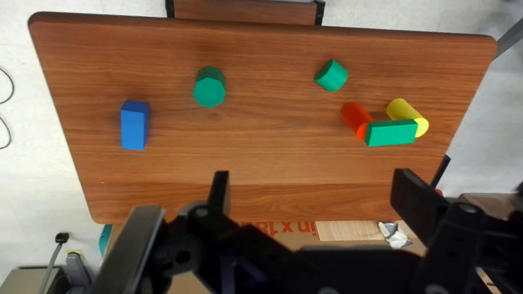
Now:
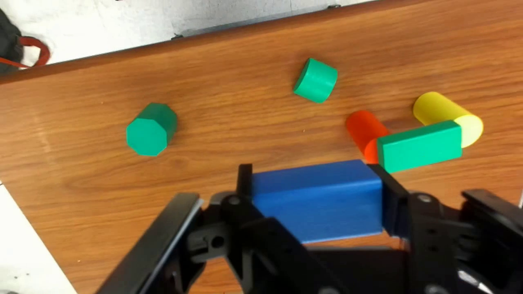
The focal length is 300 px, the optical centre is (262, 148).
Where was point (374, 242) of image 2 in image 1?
[335, 197]
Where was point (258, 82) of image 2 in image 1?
[292, 67]
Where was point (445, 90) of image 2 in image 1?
[408, 98]
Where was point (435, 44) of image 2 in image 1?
[411, 67]
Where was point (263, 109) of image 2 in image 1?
[289, 87]
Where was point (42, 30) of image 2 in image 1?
out of view
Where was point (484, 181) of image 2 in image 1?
[415, 164]
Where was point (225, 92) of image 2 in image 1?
[266, 70]
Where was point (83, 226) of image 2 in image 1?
[117, 154]
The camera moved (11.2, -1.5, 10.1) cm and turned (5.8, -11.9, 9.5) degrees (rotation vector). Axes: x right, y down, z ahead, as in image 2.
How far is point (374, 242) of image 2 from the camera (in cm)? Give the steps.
Match in image 1: (335, 197)
Lens distortion: small
With the camera's turn undone = (335, 197) rotated by (-5.8, 11.9, -9.5) degrees = (419, 214)
Parallax in x = 419 − 374 = 45 px
Pixels from centre = 419 − 262 = 157 px
Depth = (focal length × move right − pixels from centre × move ahead) / parallax = (300 × 11.2 − 157 × 10.1) / 45 = (3360 − 1585.7) / 45 = 1774.3 / 45 = 39.4 cm
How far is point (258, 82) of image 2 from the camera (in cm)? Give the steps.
Match in image 1: (292, 67)
Lens distortion: small
With the camera's turn undone = (292, 67) rotated by (-5.8, 11.9, -9.5) degrees = (344, 87)
Parallax in x = 344 − 258 = 86 px
Pixels from centre = 344 − 262 = 82 px
Depth = (focal length × move right − pixels from centre × move ahead) / parallax = (300 × 11.2 − 82 × 10.1) / 86 = (3360 − 828.2) / 86 = 2531.8 / 86 = 29.4 cm
